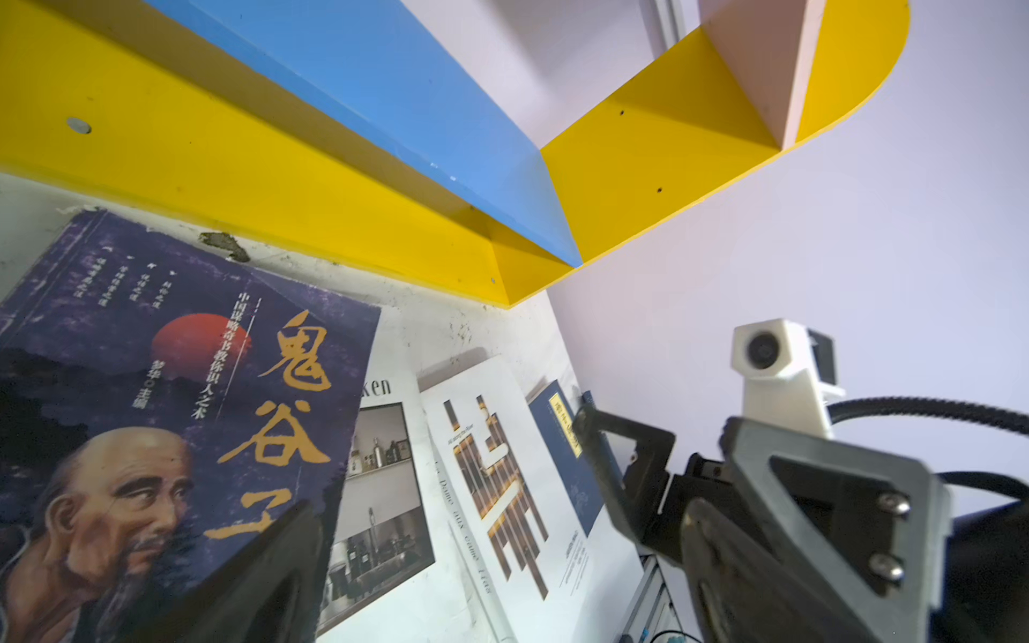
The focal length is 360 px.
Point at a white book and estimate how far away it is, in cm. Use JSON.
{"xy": [509, 492], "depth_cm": 41.5}
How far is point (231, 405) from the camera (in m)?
0.183
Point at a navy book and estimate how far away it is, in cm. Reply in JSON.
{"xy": [548, 407], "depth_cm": 55.9}
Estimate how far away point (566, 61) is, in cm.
57.7
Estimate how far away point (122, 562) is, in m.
0.137
